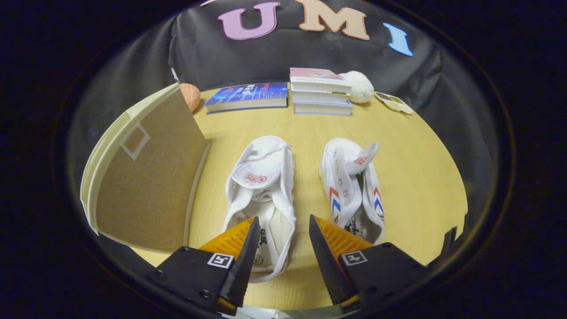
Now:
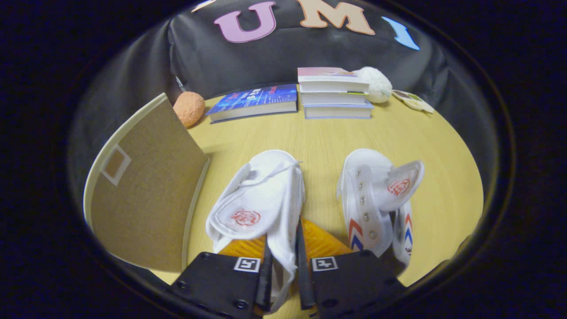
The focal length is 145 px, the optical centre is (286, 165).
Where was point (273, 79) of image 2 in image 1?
[266, 76]
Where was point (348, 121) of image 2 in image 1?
[330, 117]
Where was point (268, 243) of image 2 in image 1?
[272, 197]
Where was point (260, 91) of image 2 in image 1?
[254, 87]
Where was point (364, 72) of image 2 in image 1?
[349, 76]
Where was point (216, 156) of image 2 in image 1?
[215, 141]
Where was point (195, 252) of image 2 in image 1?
[197, 225]
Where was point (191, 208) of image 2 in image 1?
[194, 186]
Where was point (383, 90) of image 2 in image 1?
[364, 92]
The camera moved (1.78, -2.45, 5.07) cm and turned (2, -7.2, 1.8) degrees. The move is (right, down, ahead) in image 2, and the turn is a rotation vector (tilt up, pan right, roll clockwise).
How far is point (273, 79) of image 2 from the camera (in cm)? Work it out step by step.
Match in image 1: (266, 76)
Lens distortion: too large to triangulate
Depth by eye ≈ 57.8 cm
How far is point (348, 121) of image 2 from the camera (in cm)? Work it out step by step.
Match in image 1: (330, 117)
Lens distortion: too large to triangulate
Depth by eye ≈ 30.0 cm
